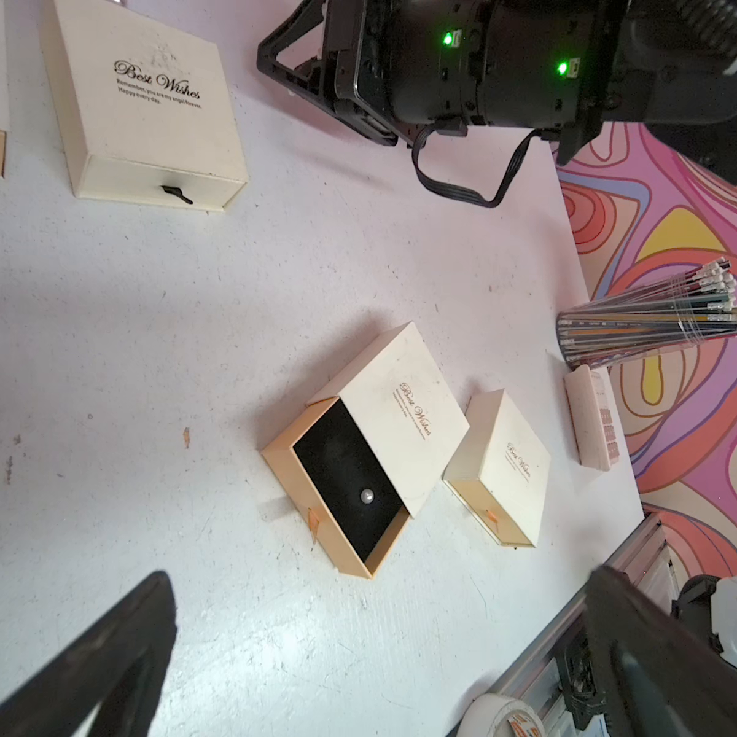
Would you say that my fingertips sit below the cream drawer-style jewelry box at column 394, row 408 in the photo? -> Yes.
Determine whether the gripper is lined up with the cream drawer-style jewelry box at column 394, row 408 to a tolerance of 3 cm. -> No.
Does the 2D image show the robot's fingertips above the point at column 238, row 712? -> Yes.
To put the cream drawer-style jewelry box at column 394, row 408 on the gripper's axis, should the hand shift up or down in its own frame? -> The gripper should go down.
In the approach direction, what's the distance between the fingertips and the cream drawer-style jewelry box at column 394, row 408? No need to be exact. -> Around 17 cm to go.
